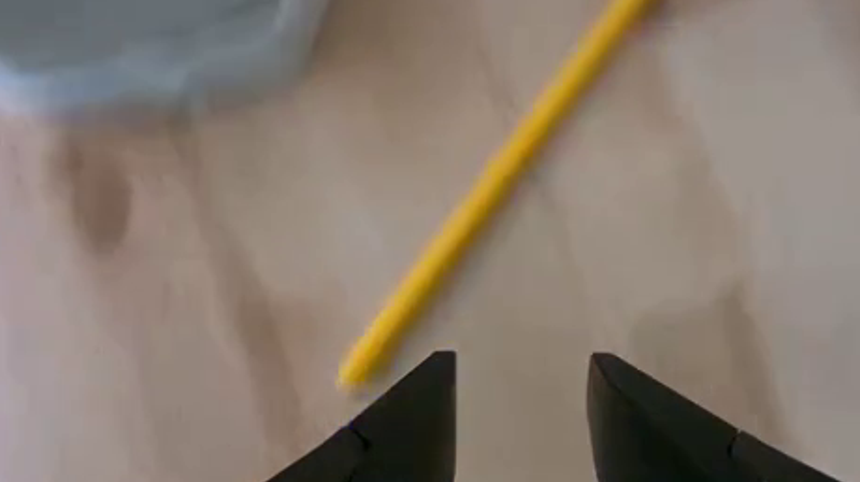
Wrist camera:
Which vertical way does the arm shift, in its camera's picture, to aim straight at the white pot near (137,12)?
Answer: Up.
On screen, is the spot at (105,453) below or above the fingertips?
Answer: Below.
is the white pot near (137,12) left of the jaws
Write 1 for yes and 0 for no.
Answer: 1
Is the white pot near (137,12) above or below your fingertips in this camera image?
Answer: Above.
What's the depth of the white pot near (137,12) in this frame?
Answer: About 4.9 inches.
